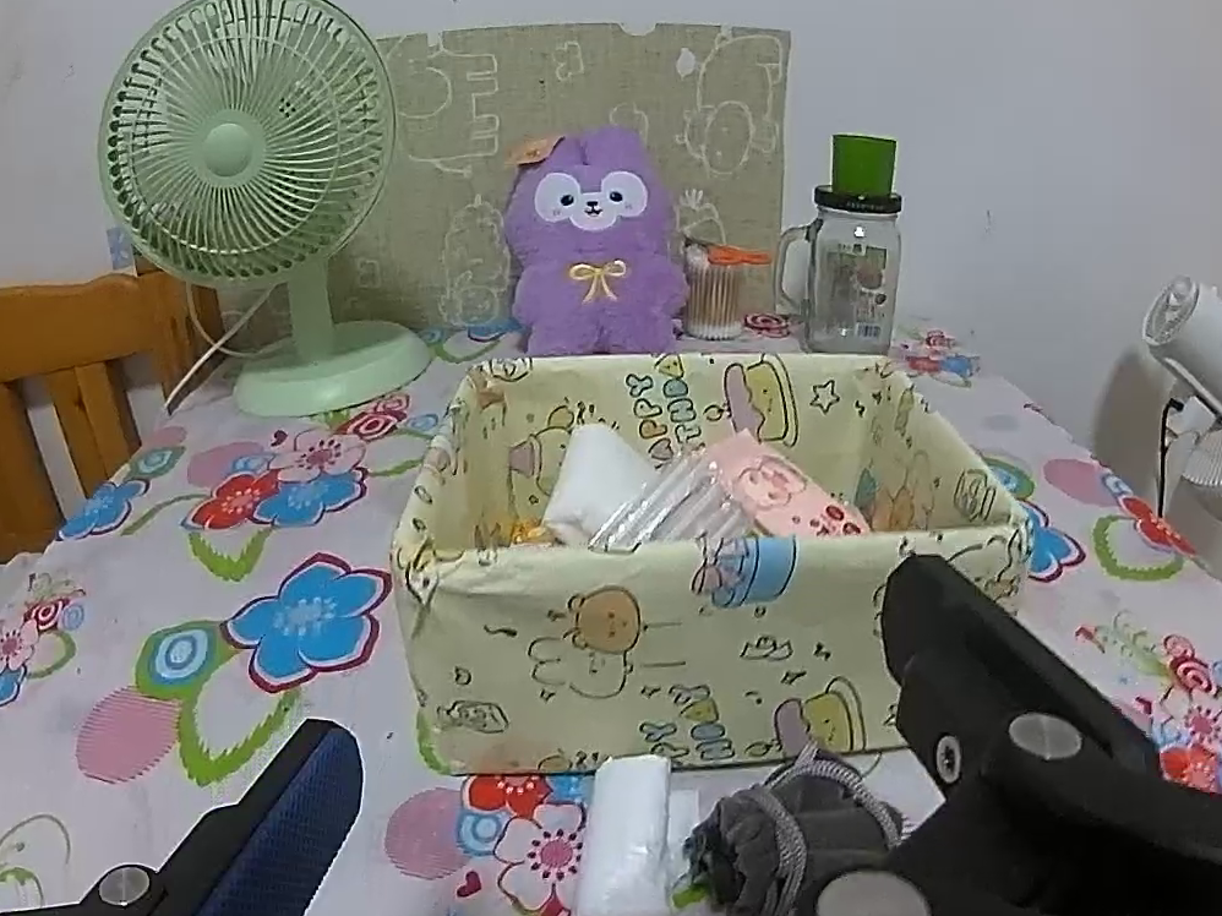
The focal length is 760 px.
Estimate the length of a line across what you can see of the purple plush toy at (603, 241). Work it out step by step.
True size ~ 13.5 cm
Edges: (511, 250), (677, 235)
Size in the image = sqrt((677 - 511)**2 + (250 - 235)**2) = 167 px
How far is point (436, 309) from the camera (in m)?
0.679
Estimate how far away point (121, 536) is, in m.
0.373
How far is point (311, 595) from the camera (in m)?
0.337
